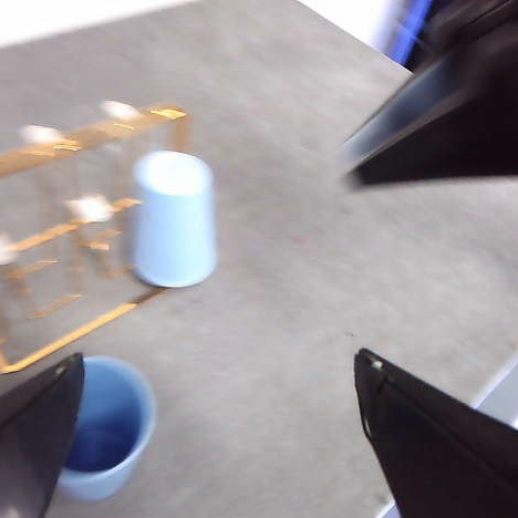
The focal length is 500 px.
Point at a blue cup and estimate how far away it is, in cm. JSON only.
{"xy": [173, 229], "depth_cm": 45.0}
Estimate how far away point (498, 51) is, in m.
0.19
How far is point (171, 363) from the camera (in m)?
0.48
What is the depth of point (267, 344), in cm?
51.4
